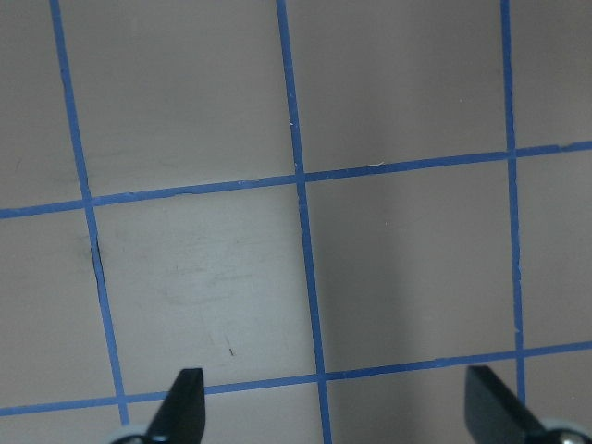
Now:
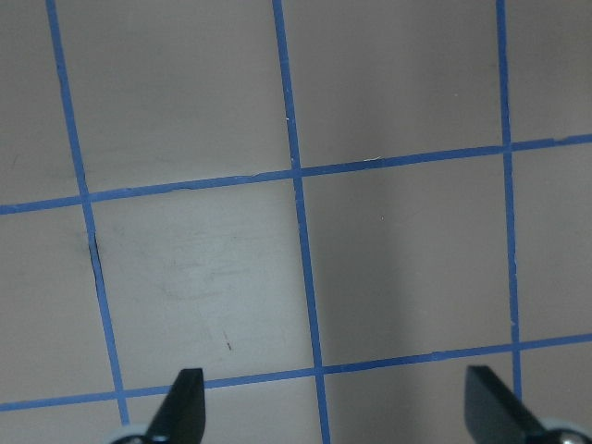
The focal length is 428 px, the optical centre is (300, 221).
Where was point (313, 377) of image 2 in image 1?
[315, 384]
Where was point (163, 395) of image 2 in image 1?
[163, 398]
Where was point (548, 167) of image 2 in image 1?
[553, 174]
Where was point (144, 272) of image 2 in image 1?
[146, 277]
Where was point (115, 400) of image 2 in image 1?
[116, 406]
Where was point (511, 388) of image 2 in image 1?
[514, 391]
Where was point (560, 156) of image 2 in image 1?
[564, 163]
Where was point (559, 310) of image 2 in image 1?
[563, 317]
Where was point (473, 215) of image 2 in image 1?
[477, 221]
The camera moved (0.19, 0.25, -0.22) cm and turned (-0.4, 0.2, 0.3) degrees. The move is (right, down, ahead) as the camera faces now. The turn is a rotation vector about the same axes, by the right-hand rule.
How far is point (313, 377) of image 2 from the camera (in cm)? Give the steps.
Same point in image 1: (315, 384)
Lens distortion: small
Corrected for the turn = (315, 384) rotated by (0.4, -0.2, -0.3) degrees = (314, 380)
Parallax in y = 380 - 377 = 3 px, too small to triangulate
Depth by eye: about 51.5 cm
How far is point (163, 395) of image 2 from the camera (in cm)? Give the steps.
Same point in image 1: (163, 398)
Lens distortion: small
Corrected for the turn = (163, 398) rotated by (0.4, -0.2, -0.3) degrees = (163, 395)
Parallax in x = 163 - 163 = 0 px, too small to triangulate
Depth by eye: about 51.4 cm
